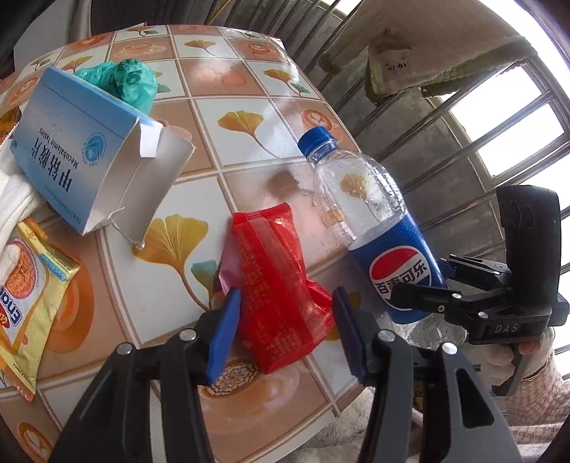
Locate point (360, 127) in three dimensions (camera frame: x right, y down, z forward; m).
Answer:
(0.297, -0.410, 0.765)

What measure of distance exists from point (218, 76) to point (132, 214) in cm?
20.6

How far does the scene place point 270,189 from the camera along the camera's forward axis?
0.589ft

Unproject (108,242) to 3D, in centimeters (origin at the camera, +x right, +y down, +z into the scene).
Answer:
(-11.1, 0.6, 10.6)

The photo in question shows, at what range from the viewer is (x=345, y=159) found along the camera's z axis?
0.522 feet

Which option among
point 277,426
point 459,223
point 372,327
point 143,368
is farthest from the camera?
point 459,223

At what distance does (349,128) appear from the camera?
847mm

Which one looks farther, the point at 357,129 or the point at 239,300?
the point at 357,129

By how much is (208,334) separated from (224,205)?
0.100m

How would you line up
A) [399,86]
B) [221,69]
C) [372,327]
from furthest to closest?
1. [399,86]
2. [221,69]
3. [372,327]

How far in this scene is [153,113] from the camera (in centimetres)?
15.4

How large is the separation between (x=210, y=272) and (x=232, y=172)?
82 millimetres

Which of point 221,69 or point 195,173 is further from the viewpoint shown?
point 221,69

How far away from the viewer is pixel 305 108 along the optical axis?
0.257 m

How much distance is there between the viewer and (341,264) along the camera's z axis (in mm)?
185

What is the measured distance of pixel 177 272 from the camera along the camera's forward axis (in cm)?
12.3

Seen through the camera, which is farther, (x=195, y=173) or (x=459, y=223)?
(x=459, y=223)

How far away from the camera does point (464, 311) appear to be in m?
0.102

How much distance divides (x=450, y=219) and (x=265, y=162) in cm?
66.9

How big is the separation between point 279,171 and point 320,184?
4.6 cm

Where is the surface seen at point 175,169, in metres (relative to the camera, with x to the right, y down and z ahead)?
(-0.060, -0.034, 0.107)

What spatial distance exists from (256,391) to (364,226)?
135 millimetres

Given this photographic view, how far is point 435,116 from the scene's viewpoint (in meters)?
0.514
